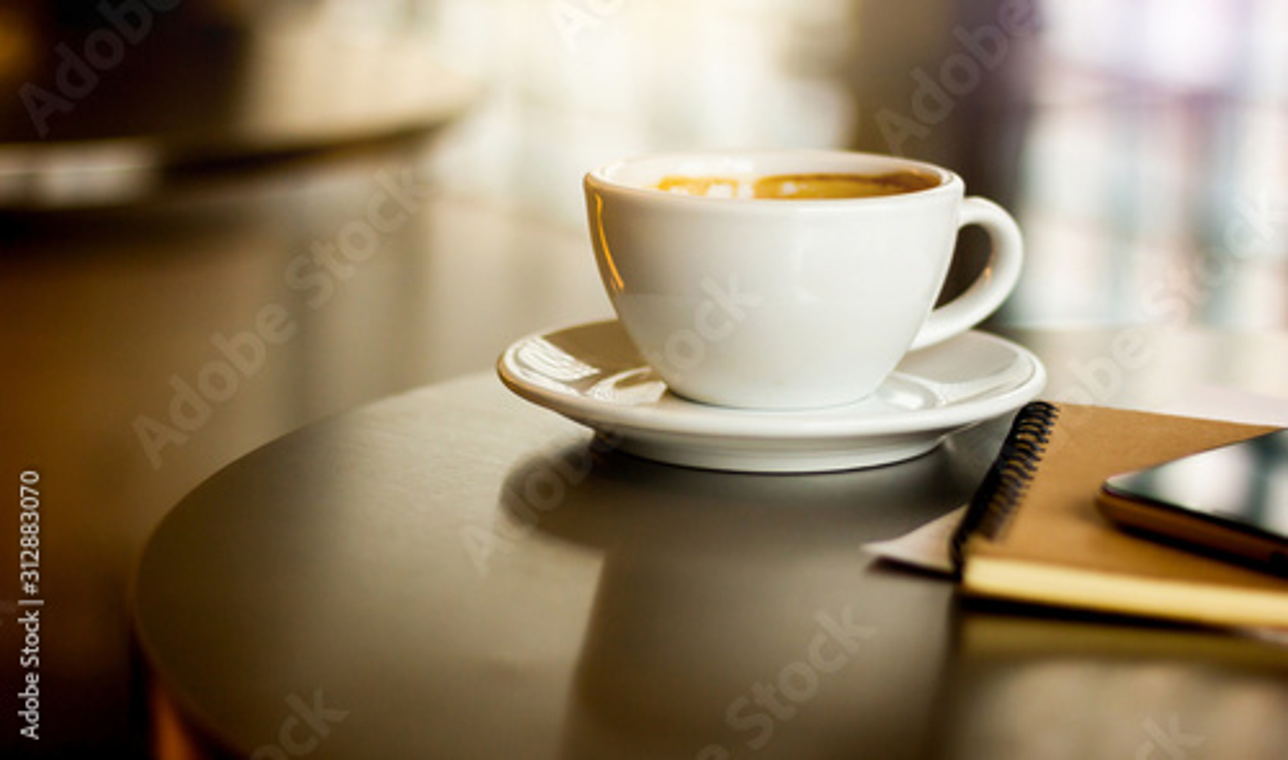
Query: How far from the camera would you say the white saucer at (771,436) is in mm?
Result: 548
Query: How far is the white saucer at (771,436) located from the spiral binding at (1005,477) in mm?
Result: 60
Query: What is the true 3D distance from the cup handle at (987,276) to the white coffee cup at (786,274) in mm?
Result: 97
Query: distance from camera to the spiral binding at (1005,477) in mm?
Result: 534
Query: What depth would a depth sensor at the camera report for the white coffee cup at (786,274) in mm?
Result: 558
Query: From where this photo was taken, how far away is the cup handle at (987,276) in mm?
Result: 631
Query: Please report the distance between the lens and the surface at (843,341). Report lengths in mm.
Result: 569
